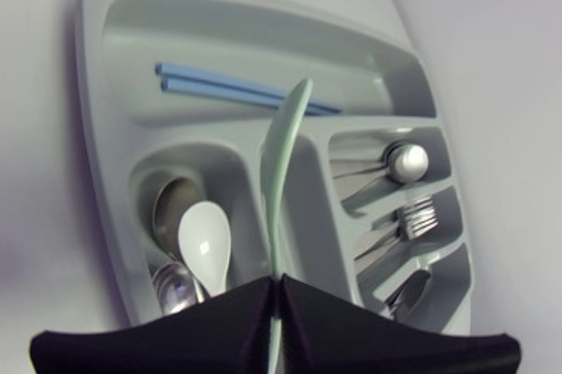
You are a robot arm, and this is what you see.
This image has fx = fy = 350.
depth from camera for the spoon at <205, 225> Approximately 0.163 meters.
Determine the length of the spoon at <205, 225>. Approximately 0.042 meters.
